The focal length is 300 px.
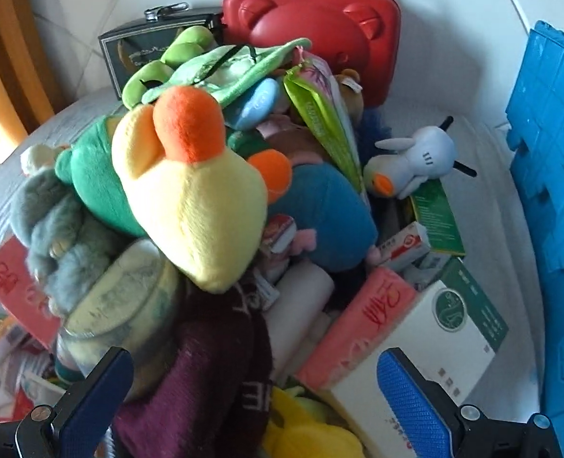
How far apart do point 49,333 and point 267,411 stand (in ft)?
0.594

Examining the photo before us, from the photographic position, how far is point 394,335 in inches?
6.45

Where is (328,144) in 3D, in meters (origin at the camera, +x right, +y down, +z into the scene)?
(0.042, -0.077, 0.259)

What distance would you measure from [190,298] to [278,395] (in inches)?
3.20

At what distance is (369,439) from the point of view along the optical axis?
132 mm

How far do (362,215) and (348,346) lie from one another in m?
0.113

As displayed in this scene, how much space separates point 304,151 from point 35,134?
28.22 inches

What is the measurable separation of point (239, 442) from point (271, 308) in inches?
4.67

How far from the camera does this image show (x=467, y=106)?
548 millimetres

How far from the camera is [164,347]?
12.7 centimetres

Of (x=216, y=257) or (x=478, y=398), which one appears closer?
(x=216, y=257)

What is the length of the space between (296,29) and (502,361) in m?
0.510

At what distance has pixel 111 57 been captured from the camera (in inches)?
18.92

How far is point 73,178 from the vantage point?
0.581ft

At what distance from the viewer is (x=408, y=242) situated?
0.839ft

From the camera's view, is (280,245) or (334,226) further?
(334,226)

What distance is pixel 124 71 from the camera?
512mm

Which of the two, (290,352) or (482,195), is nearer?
(290,352)

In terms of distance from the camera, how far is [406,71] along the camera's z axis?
0.535 metres

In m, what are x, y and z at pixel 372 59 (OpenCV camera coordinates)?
(0.150, -0.277, 0.407)

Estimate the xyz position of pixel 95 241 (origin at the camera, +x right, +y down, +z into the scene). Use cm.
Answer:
(-13.6, 0.6, 18.5)

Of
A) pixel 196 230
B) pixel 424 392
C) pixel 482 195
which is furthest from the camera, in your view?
pixel 482 195

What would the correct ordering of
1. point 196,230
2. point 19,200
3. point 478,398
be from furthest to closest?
point 478,398 > point 19,200 > point 196,230
